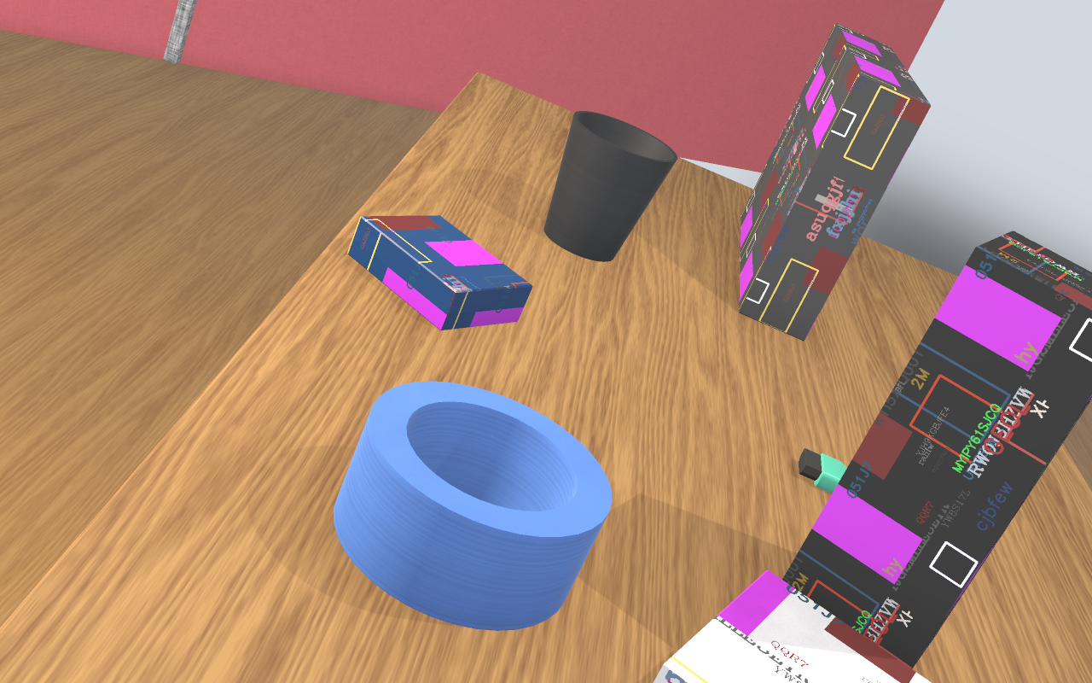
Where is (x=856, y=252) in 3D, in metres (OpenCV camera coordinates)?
(0.308, -0.088, 1.241)

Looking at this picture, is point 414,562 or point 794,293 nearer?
point 414,562

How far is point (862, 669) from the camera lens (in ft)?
1.759

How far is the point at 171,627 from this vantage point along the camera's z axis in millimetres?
432

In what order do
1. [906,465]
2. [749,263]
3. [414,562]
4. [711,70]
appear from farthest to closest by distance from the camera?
[711,70]
[749,263]
[906,465]
[414,562]

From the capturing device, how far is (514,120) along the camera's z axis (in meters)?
1.175

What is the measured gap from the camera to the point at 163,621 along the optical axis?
1.419ft

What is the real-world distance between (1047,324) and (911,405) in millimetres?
66

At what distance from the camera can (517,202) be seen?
3.185 feet

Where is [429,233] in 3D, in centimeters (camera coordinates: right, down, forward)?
(-7.2, -6.6, 76.9)

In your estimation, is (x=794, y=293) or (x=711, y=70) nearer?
(x=794, y=293)

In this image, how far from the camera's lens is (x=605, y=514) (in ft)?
1.684

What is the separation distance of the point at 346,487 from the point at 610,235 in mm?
441

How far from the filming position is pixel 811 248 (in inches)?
36.16

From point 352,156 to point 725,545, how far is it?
3.250 meters

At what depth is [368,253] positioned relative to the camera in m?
0.750

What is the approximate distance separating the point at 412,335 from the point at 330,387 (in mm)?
93
